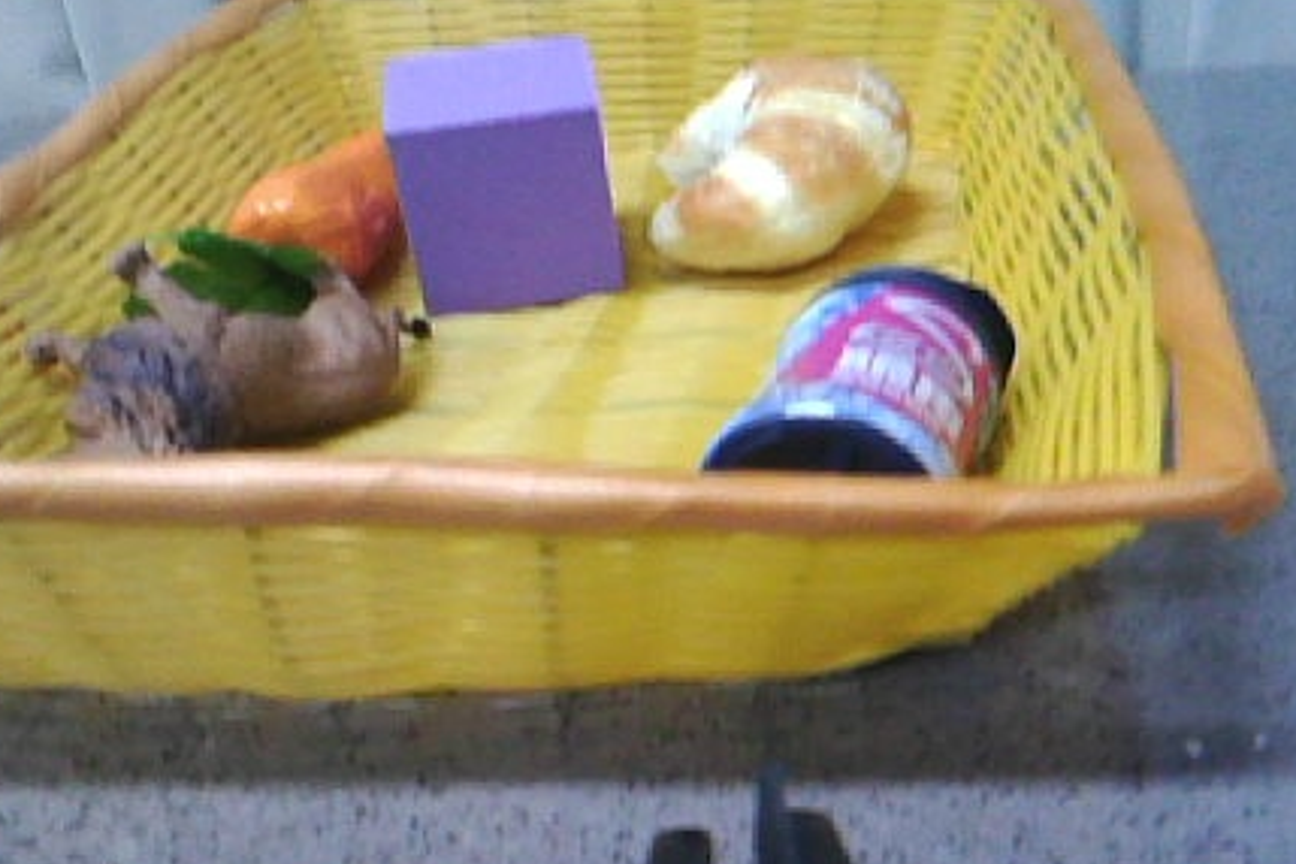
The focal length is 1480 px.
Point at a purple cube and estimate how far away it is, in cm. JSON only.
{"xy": [496, 134], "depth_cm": 41.3}
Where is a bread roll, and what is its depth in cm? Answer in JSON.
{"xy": [793, 155], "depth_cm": 43.1}
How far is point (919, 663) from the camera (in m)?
0.28
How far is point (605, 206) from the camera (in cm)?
43.1
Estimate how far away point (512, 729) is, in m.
0.27
